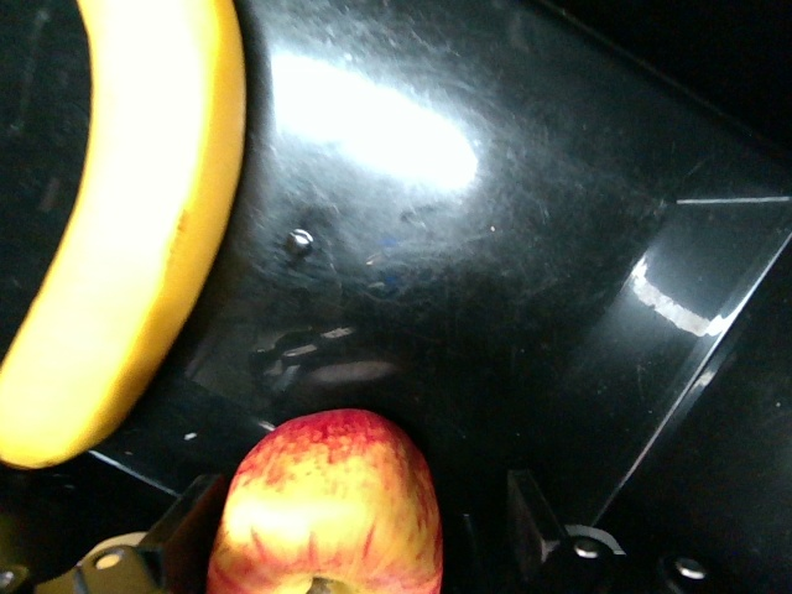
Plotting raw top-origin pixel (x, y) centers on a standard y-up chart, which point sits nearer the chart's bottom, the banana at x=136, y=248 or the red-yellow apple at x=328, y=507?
the banana

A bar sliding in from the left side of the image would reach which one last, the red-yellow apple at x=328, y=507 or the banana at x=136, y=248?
the red-yellow apple

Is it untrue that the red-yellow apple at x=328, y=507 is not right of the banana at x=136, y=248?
yes

